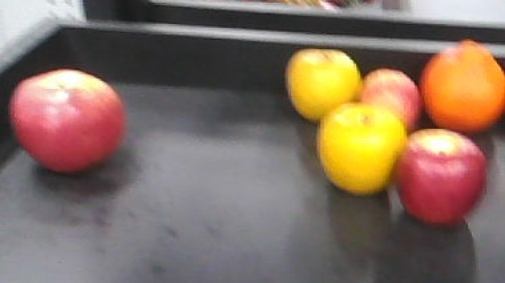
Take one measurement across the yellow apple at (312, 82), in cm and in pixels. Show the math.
True size ~ 8.1 cm
Edges: (288, 96), (352, 61)
Apparent size = sqrt((352 - 288)**2 + (96 - 61)**2) = 73 px
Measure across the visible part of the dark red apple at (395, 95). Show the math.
True size ~ 7.2 cm
Edges: (365, 76), (420, 111)
Apparent size = sqrt((420 - 365)**2 + (111 - 76)**2) = 65 px
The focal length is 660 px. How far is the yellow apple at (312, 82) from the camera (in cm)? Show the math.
Distance = focal length * true size / apparent size = 660 * 8.1 / 73 = 73.2 cm
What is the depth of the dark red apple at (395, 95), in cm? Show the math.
Distance = focal length * true size / apparent size = 660 * 7.2 / 65 = 73.1 cm
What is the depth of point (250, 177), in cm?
63.7
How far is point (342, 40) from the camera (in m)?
0.777
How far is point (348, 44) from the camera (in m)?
0.771
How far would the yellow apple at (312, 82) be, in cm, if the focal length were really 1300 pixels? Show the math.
Distance = focal length * true size / apparent size = 1300 * 8.1 / 73 = 144.2 cm
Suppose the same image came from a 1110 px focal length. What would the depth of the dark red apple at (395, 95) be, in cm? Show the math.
Distance = focal length * true size / apparent size = 1110 * 7.2 / 65 = 123.0 cm
